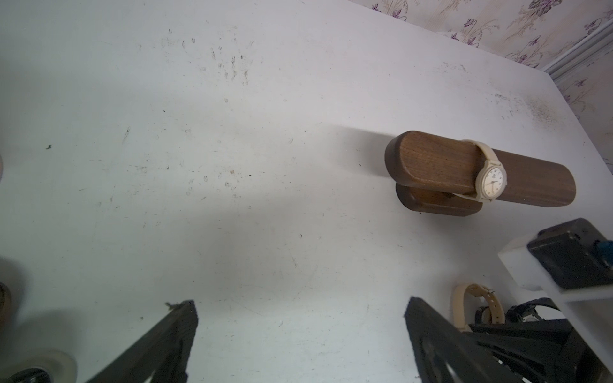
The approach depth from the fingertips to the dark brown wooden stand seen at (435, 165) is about 13 cm.
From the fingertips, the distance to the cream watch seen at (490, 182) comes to 22 cm.
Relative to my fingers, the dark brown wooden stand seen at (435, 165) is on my right.
